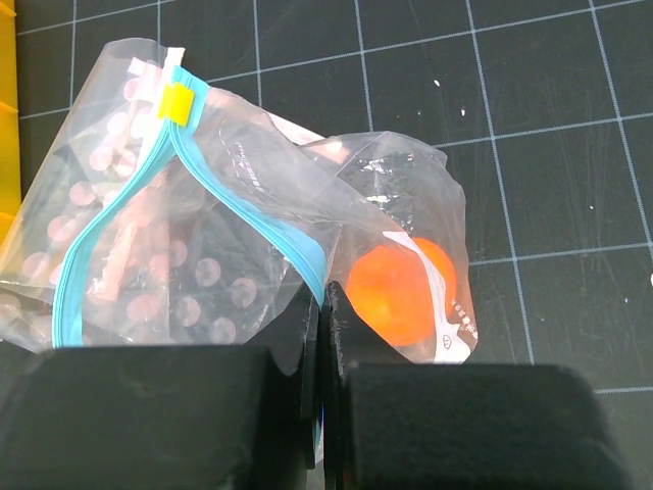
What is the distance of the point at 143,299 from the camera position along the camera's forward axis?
0.351m

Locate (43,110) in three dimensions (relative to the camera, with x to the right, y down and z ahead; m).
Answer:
(-0.309, -0.145, 0.428)

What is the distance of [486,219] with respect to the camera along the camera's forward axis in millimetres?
337

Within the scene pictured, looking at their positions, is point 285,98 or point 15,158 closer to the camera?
point 285,98

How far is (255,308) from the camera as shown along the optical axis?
13.90 inches

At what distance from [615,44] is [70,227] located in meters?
0.523

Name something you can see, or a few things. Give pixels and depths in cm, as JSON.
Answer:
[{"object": "yellow slider", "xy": [174, 102], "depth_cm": 14.2}]

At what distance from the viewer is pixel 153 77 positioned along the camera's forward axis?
40.4 centimetres

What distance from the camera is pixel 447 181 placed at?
0.342 meters

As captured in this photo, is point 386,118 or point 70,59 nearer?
point 386,118

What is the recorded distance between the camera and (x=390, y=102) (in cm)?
36.9

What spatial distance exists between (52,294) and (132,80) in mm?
226

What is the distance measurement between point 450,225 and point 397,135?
0.094m

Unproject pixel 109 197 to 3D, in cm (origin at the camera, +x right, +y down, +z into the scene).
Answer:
(-21.2, -4.5, 38.4)

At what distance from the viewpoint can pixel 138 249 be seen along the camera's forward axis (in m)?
0.360

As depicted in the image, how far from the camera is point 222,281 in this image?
1.189 ft

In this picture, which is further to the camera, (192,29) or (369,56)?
(192,29)

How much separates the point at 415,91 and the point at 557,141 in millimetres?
130
